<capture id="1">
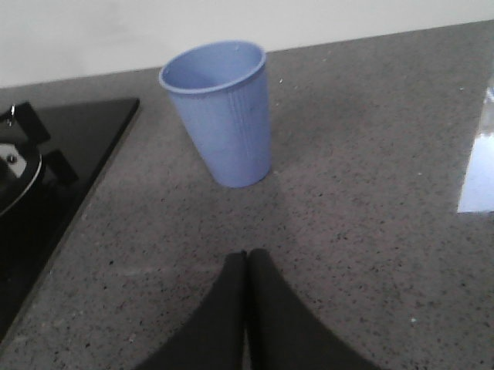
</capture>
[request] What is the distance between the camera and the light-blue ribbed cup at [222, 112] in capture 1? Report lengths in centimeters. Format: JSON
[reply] {"answer_cm": 27.3}
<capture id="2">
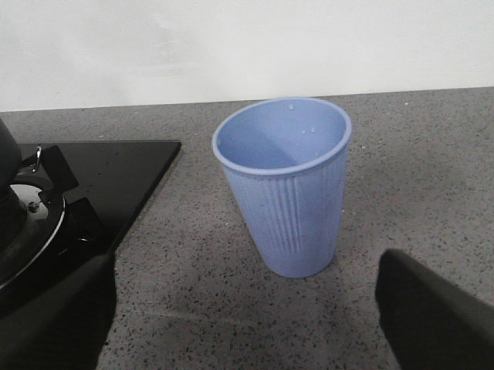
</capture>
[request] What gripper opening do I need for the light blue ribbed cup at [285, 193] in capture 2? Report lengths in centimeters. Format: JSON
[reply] {"answer_cm": 7.0}
